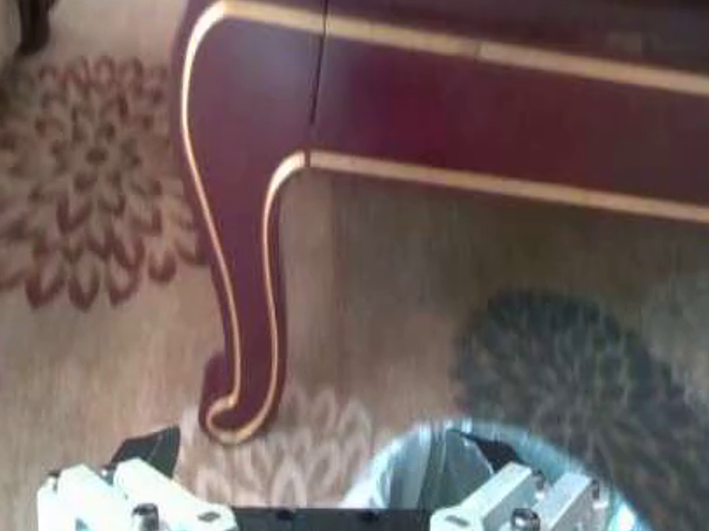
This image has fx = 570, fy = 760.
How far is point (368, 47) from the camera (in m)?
0.46
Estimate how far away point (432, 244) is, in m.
1.00
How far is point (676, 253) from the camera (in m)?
1.05
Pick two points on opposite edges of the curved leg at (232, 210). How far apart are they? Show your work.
Real size: about 41.8 cm
Edge pixels: (208, 432), (253, 18)
Apparent size = sqrt((253 - 208)^2 + (432 - 18)^2) = 416 px
